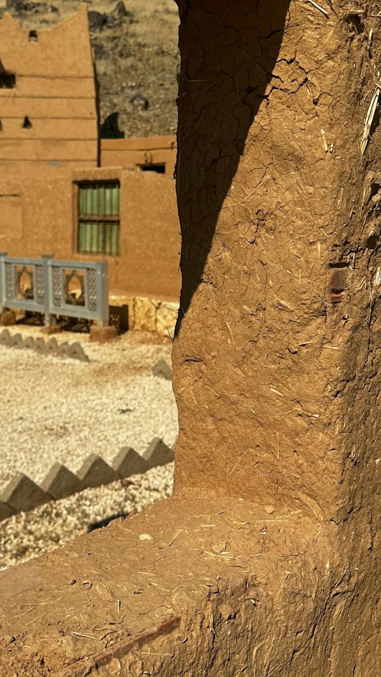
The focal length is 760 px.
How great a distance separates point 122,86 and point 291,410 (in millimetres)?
28008

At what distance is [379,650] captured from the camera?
2.00 meters

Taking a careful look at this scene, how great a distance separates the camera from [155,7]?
4559 centimetres

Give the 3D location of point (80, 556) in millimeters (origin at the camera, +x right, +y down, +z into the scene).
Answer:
(-243, 477, 1686)

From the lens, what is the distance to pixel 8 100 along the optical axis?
58.7 feet

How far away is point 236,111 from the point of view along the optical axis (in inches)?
69.9

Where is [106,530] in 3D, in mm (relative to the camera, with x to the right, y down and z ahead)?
(-201, 454, 1821)

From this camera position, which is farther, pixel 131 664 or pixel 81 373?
pixel 81 373

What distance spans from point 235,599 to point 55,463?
3.95m

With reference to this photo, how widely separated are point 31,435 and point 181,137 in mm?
4829

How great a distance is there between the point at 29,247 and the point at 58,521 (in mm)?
8466

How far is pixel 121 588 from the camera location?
1.55 metres

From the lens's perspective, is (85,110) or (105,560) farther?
(85,110)

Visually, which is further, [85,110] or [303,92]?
[85,110]

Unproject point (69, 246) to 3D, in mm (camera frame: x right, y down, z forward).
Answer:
(-1913, -1455, 11874)

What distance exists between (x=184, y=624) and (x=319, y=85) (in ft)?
3.69

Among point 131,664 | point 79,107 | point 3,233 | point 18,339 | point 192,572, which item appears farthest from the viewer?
point 79,107

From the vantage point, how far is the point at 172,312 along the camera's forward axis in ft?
32.4

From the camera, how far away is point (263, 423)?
6.13 feet

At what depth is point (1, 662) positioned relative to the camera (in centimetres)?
129

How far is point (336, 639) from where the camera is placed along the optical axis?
1.85 m

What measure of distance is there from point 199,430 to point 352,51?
101 centimetres

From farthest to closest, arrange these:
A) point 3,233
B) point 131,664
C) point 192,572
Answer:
point 3,233 → point 192,572 → point 131,664
